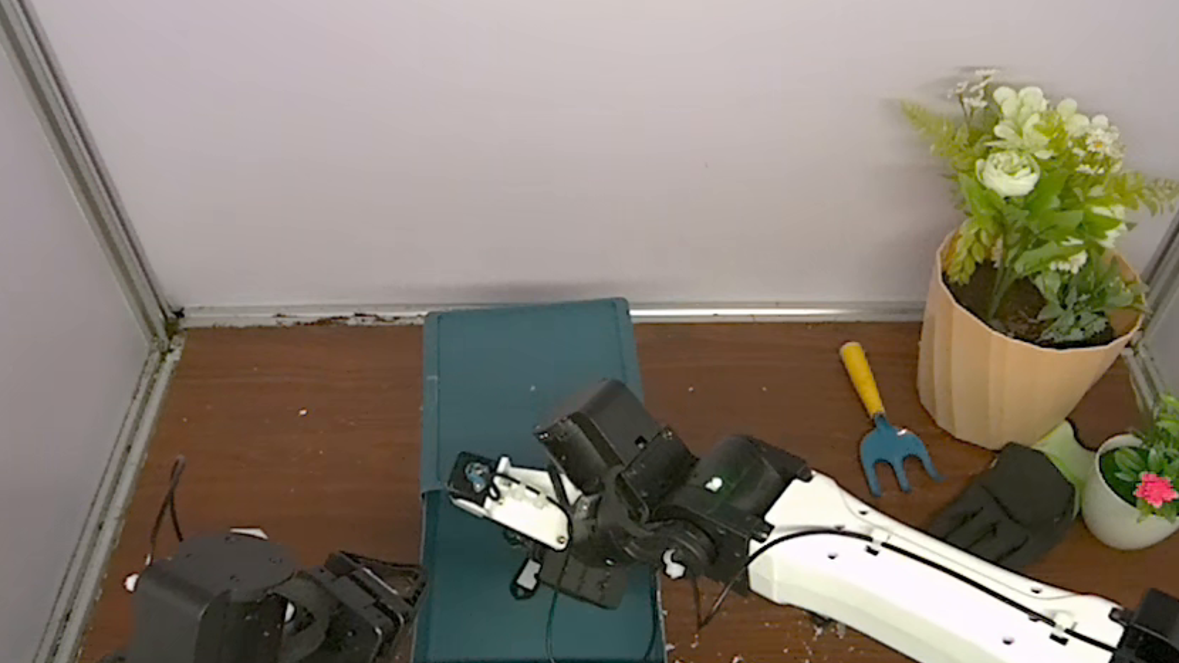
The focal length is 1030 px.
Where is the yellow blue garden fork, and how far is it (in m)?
(882, 443), 1.106 m
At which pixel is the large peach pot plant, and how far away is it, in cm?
(1034, 287), 103.1 cm
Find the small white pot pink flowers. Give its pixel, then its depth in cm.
(1141, 489), 93.0 cm
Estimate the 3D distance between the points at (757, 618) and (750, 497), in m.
0.439
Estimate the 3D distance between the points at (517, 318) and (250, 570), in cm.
47.1
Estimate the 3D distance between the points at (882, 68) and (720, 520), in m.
0.609
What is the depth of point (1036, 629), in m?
0.493
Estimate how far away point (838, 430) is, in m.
1.118
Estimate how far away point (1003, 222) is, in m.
0.964
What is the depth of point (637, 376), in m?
0.881
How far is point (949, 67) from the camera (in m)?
0.993
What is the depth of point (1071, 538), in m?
1.036
